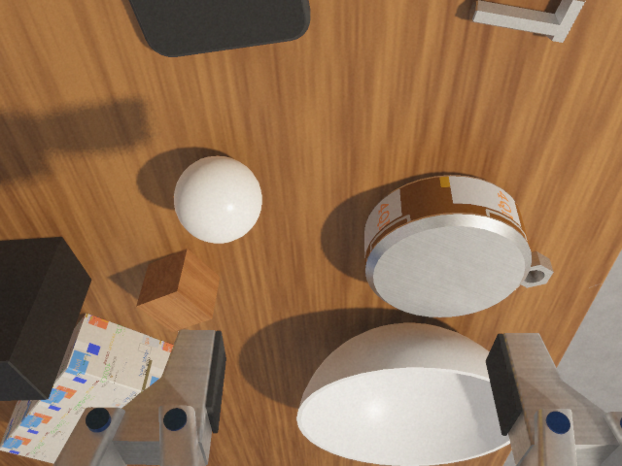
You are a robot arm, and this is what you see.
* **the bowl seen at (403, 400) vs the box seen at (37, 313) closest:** the box
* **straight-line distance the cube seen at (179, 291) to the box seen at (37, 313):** 8cm
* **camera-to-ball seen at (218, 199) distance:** 27cm
